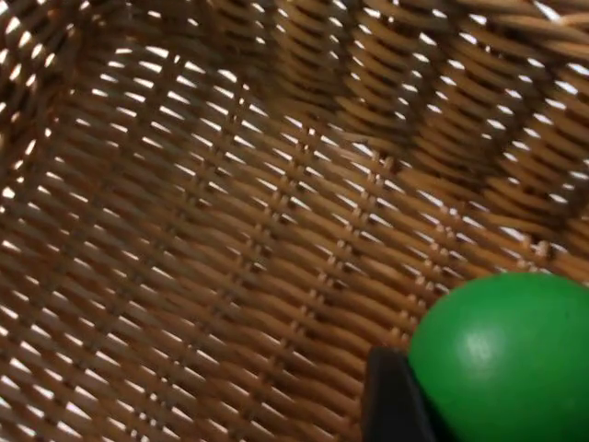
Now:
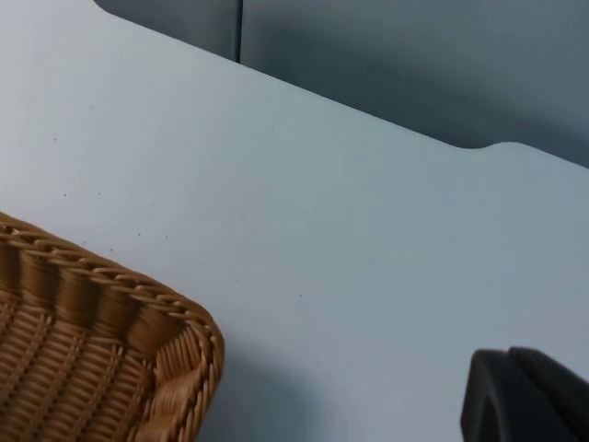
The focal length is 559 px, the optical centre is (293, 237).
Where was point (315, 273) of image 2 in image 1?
out of view
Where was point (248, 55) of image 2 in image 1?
out of view
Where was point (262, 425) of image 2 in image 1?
out of view
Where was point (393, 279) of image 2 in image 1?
out of view
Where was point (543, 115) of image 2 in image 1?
out of view
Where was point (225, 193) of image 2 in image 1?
out of view
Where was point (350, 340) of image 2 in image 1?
out of view
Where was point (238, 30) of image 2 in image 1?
out of view
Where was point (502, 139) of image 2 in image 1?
out of view
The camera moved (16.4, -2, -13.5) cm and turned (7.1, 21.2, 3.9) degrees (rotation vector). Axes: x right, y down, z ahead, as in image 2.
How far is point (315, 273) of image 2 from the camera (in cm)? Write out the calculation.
Match in image 1: out of view, so can't triangulate
Estimated depth ≈ 42.2 cm
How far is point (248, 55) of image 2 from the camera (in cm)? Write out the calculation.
Match in image 1: out of view, so can't triangulate
Estimated depth ≈ 55.9 cm
